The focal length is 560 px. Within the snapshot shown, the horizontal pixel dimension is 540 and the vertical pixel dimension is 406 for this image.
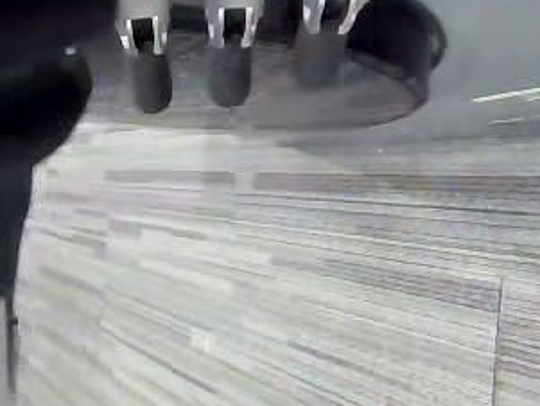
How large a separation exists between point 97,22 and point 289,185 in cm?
76.5

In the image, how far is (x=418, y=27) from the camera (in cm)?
37.6

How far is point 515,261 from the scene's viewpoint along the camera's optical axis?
61.9 centimetres

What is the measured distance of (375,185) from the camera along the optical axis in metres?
0.735

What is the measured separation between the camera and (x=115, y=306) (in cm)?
115.6

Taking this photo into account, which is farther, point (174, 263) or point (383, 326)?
point (174, 263)

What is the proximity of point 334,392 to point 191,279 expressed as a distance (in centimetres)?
32.6

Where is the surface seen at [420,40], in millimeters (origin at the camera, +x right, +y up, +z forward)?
(91, 102, 381)

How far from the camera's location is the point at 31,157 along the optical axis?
7.1cm

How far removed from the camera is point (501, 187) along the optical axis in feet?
2.077

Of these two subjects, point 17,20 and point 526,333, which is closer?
point 17,20

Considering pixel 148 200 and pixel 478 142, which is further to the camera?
pixel 148 200

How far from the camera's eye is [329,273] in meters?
0.778

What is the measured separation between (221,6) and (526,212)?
535 millimetres

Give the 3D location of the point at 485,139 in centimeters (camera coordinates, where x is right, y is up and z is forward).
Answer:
(21.4, 6.6, 64.6)

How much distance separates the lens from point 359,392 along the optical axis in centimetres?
73.4

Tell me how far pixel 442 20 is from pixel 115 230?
0.923 metres
